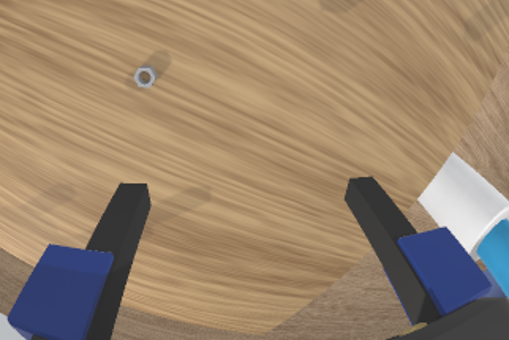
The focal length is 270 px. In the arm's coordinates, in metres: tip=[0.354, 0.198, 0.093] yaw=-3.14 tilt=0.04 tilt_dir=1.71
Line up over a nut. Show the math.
Nut: pixel (139, 79)
Spot straight below the gripper: (241, 136)
Gap right in the image ≈ -0.050 m
Gap up in the image ≈ 0.033 m
Image right, in the arm's axes = (cos(yaw), sin(yaw)) = (cos(-3.14), sin(-3.14)) = (-1.000, -0.002)
Image up, in the arm's axes = (-sin(yaw), cos(yaw)) = (0.002, -1.000)
Move = gap right × image right + gap up × image up = -0.050 × (-1.000, -0.002) + 0.033 × (0.002, -1.000) = (0.050, -0.033) m
Goal = tip + move = (0.354, 0.198) + (0.050, -0.033) = (0.404, 0.165) m
Length of the move = √(0.050² + (-0.033)²) = 0.060 m
Lined up to begin with (within 0.02 m)? 0.060 ≥ 0.02, so no
